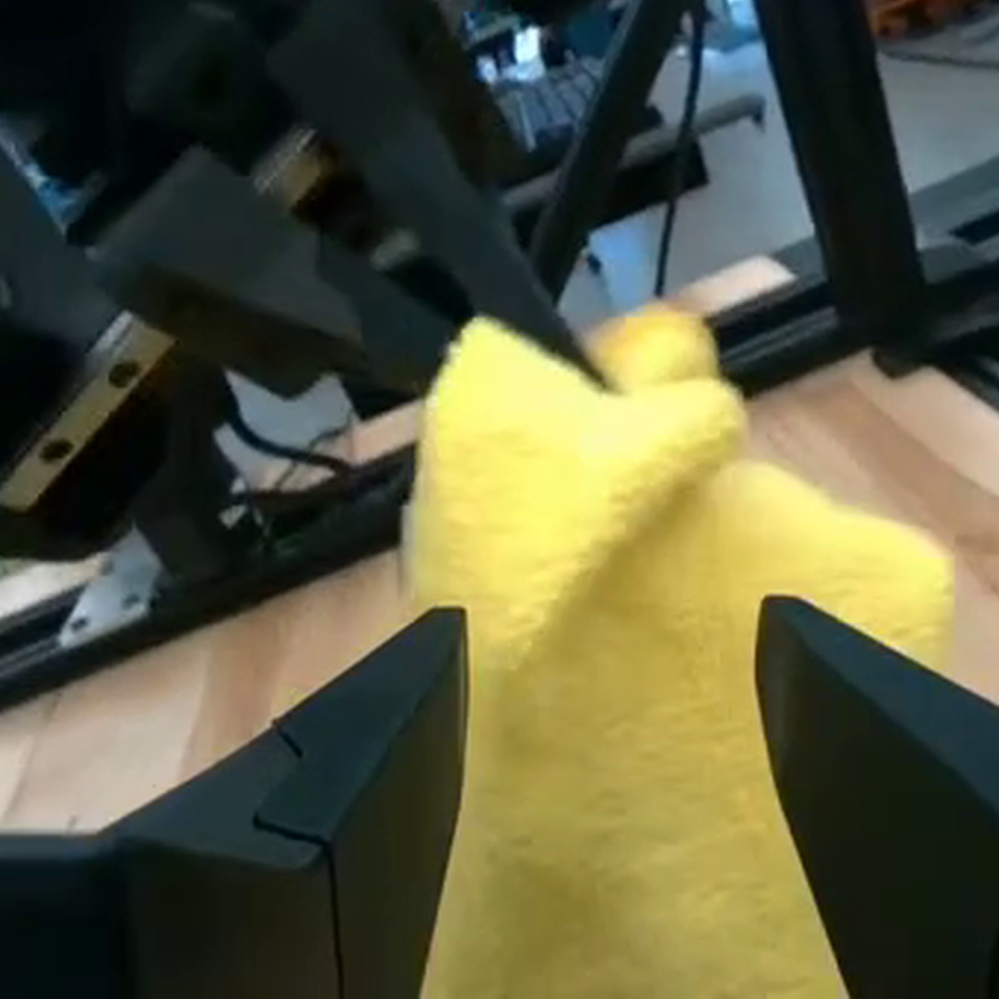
| vertical error from the gripper axis to the yellow cloth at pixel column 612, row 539, wrist view | 0.2 inches up |
